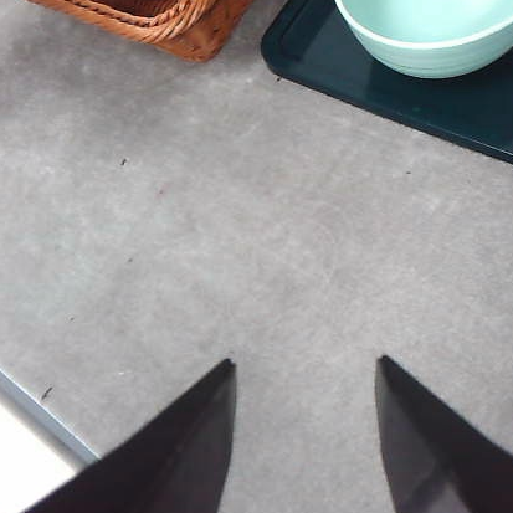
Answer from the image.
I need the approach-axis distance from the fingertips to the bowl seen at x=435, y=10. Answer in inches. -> 11.1
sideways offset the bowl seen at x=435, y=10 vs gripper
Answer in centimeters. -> 8.4 to the right
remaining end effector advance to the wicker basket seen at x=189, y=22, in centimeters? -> 26.5
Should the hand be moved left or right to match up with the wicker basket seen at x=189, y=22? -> left
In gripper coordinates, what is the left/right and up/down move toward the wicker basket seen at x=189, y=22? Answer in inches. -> 2.7 to the left; 2.9 up
